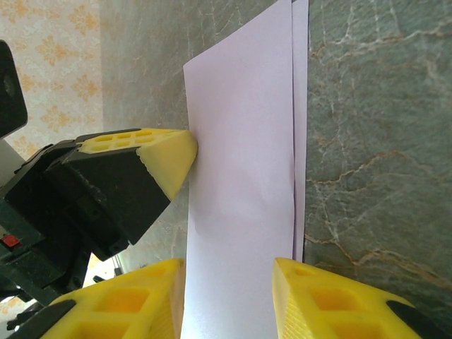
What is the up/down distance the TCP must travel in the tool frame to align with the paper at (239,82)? 2in up.
